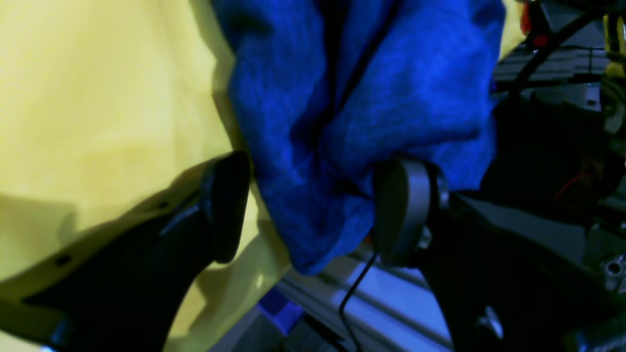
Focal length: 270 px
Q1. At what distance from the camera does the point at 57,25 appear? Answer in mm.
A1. Approx. 70 millimeters.

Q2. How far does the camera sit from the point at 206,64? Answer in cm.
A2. Approx. 9.7 centimeters.

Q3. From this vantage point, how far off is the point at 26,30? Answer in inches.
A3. Approx. 2.6 inches.

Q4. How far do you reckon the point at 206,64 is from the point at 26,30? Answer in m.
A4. Approx. 0.046 meters.

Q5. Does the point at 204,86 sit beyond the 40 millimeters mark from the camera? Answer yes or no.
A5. Yes.

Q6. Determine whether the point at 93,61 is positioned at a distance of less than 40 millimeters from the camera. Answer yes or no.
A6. No.

